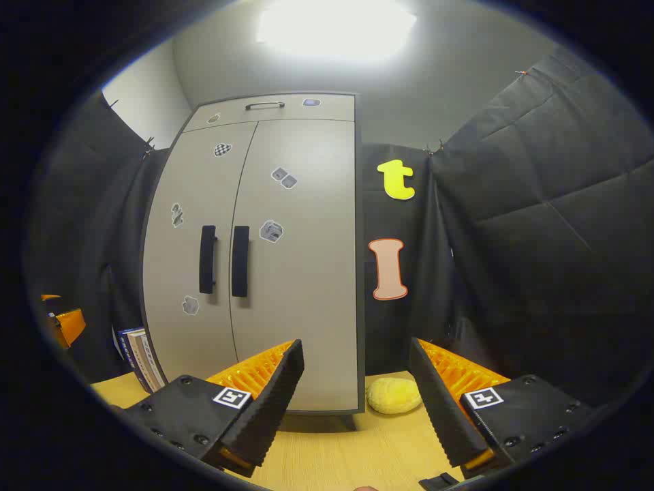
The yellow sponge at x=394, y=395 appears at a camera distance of 0.515 m.
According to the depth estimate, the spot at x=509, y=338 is 0.505 m from the camera.
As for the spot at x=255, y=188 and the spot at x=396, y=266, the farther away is the spot at x=396, y=266.
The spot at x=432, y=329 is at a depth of 0.875 m.
